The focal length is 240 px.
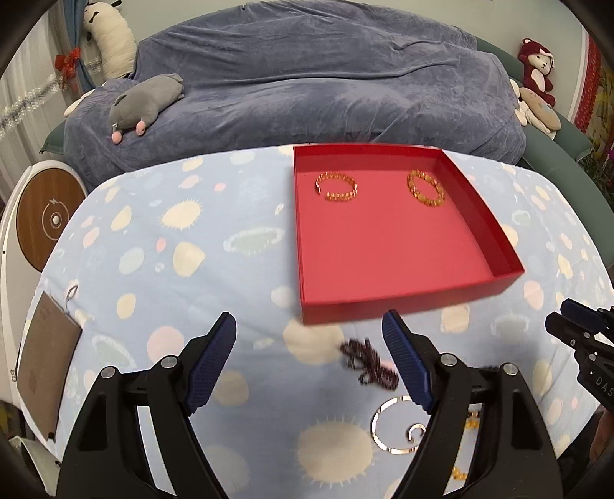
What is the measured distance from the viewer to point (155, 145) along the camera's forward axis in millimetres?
705

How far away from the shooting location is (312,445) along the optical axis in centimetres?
14.2

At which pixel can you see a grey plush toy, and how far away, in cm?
(146, 104), 65.1 cm

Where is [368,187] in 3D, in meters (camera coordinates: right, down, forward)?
(0.089, -0.090, 0.325)

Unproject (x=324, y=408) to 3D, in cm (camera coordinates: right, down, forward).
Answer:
(1.4, 13.1, 16.1)

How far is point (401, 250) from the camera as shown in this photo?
25.7 centimetres

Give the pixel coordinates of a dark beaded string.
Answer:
(367, 362)

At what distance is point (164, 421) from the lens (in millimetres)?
43

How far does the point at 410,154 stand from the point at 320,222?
191mm

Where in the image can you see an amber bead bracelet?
(426, 188)

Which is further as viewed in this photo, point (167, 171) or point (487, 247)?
point (167, 171)

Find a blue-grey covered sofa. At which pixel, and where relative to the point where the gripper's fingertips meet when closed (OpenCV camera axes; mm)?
[307, 92], offset (0, -623, 615)

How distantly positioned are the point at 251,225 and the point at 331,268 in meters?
0.114

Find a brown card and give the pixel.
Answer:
(46, 364)

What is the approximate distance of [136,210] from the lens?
31.8 cm

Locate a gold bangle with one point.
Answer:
[337, 187]

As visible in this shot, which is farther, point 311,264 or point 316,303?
point 311,264

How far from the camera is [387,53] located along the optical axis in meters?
0.834

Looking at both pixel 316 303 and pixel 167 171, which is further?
pixel 167 171

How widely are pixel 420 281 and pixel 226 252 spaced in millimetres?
219

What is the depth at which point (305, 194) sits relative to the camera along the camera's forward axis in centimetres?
31.7

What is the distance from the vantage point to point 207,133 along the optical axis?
71.3 cm

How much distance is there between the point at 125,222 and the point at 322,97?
0.740m
